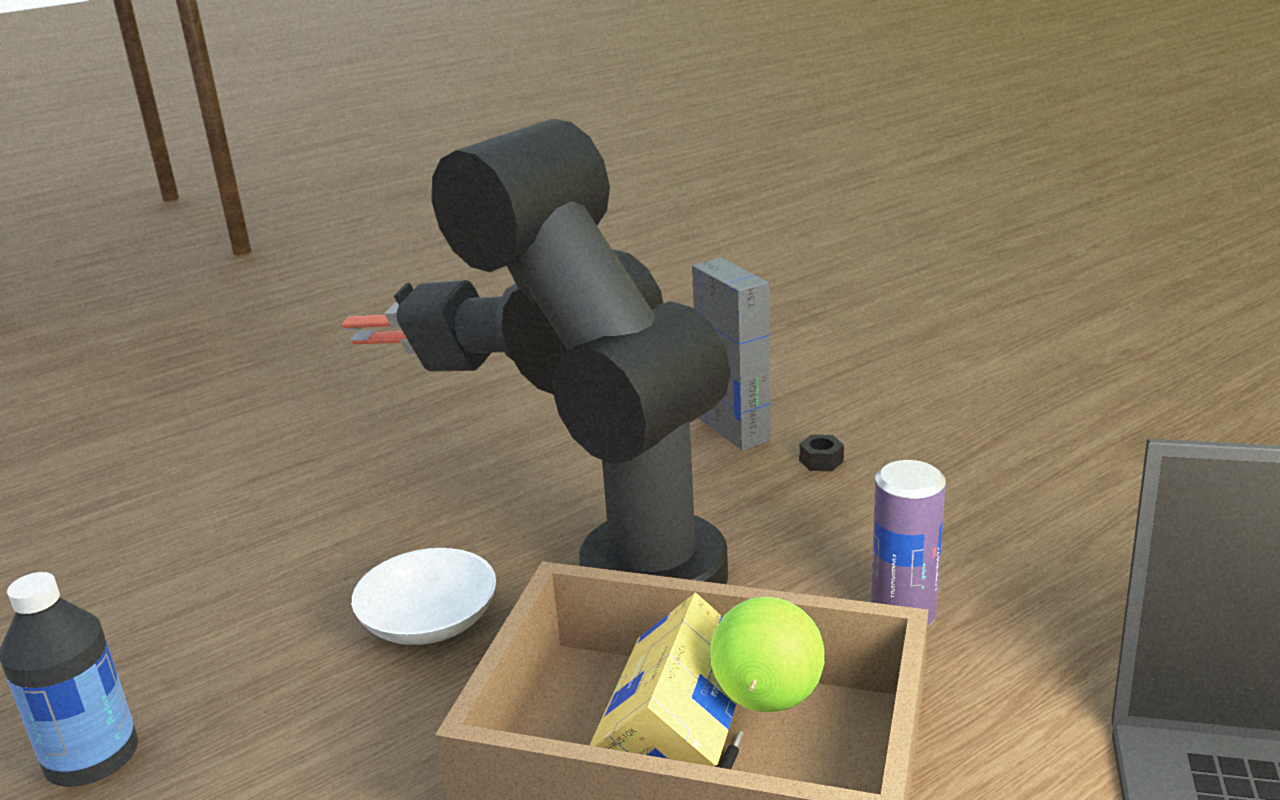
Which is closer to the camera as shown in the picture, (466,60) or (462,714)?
(462,714)

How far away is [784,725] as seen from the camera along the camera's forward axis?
879 mm

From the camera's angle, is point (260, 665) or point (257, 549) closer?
point (260, 665)

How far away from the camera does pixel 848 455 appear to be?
122.3 cm

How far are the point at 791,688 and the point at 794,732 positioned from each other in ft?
0.323

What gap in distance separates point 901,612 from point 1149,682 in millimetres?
172

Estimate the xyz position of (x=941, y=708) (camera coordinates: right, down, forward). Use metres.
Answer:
(0.223, 0.228, 0.889)

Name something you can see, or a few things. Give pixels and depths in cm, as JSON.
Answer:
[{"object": "box", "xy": [670, 692], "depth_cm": 79.4}, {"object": "nut", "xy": [821, 452], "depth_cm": 119.1}]

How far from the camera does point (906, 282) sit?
1620 mm

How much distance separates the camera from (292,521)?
1173 mm

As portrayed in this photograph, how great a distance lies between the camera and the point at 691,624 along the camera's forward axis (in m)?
0.852

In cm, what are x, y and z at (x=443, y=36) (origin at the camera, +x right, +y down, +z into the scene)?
(-56.4, -104.3, 345.3)

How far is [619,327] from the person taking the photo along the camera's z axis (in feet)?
3.050

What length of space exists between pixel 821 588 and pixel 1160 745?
295 millimetres

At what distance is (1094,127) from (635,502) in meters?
1.623

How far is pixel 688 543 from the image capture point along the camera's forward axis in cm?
101.0

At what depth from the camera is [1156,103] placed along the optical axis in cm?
235.3

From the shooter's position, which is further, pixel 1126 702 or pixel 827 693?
pixel 827 693
